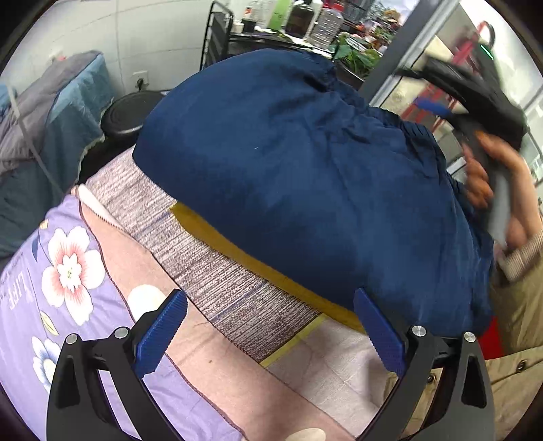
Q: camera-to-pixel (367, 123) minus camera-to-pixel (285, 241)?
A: 5.8 cm
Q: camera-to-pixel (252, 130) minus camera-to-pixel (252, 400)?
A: -6.3 cm
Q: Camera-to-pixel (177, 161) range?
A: 15.1 cm
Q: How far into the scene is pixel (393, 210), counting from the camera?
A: 17.1 cm
